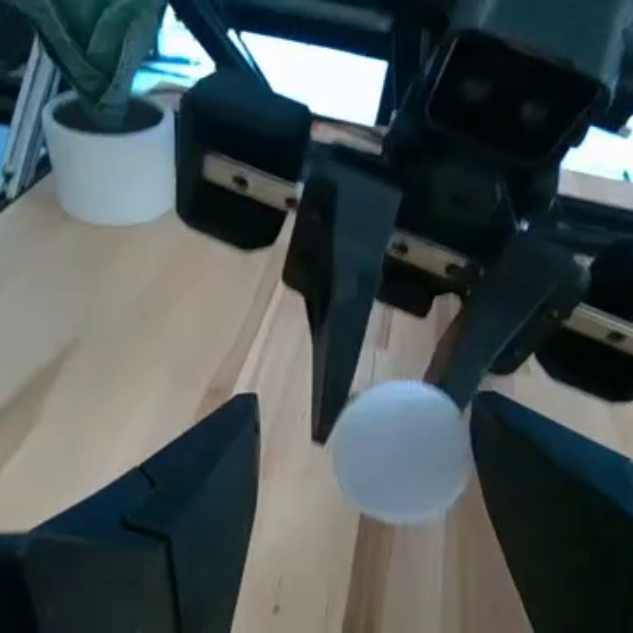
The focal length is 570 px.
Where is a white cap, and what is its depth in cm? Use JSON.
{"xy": [401, 433], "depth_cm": 10.5}
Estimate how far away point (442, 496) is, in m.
0.10
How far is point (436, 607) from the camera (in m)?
0.26
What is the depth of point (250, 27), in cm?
80.2
